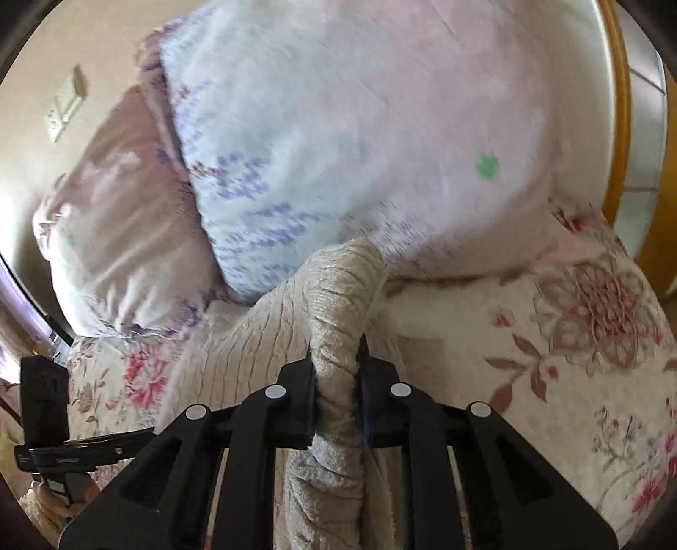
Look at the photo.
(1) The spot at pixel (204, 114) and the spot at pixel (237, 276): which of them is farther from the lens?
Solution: the spot at pixel (237, 276)
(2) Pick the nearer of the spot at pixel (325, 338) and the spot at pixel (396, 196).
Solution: the spot at pixel (325, 338)
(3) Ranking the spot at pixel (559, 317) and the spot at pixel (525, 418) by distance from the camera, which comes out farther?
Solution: the spot at pixel (559, 317)
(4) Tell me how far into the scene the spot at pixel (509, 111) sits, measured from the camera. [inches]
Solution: 5.7 inches
